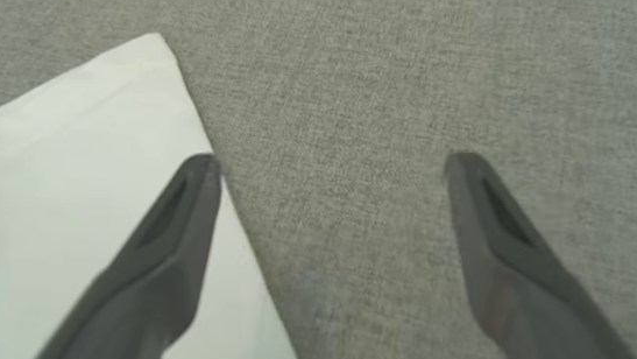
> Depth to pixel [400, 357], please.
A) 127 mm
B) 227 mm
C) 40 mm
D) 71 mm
A) 127 mm
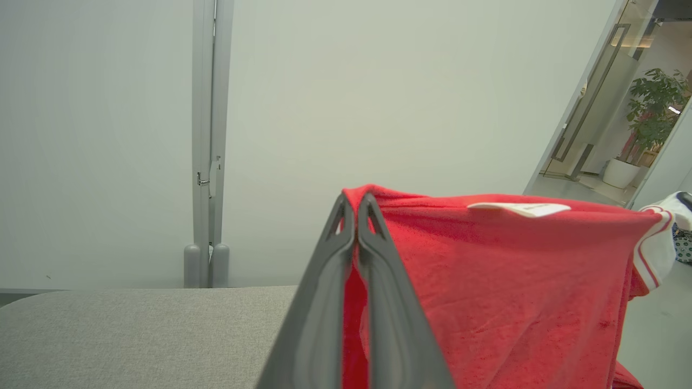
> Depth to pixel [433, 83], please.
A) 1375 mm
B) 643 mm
B) 643 mm
